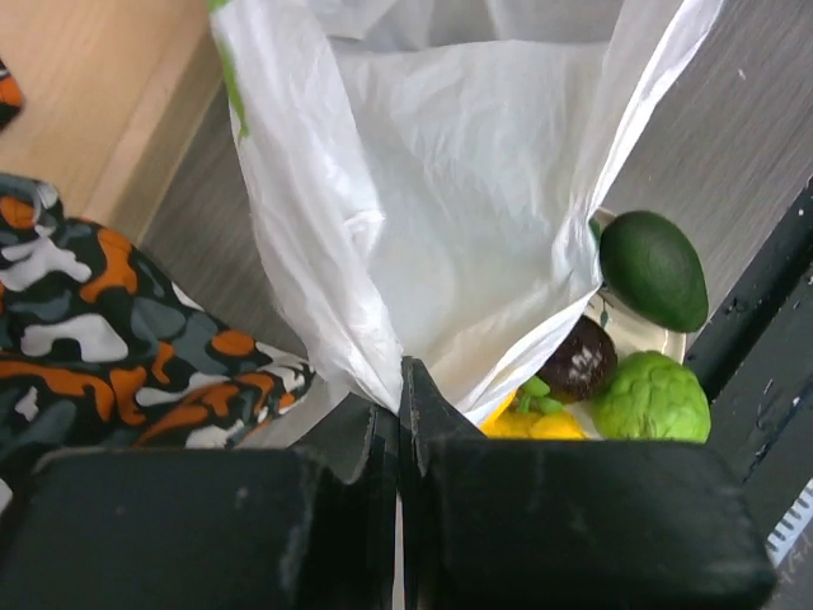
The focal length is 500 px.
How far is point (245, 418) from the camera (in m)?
0.251
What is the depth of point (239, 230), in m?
0.355
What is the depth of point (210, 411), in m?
0.236
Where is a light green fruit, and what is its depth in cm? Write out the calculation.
Pixel: (653, 399)
Edges: (604, 393), (705, 398)
Apparent span = sqrt((705 - 604)^2 + (398 - 393)^2) = 101 px
Actual span: about 6.1 cm
Distance from the camera = focal length * actual span / apparent span = 500 * 6.1 / 101 = 30.2 cm
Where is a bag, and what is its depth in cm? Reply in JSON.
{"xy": [433, 146], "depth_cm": 22.5}
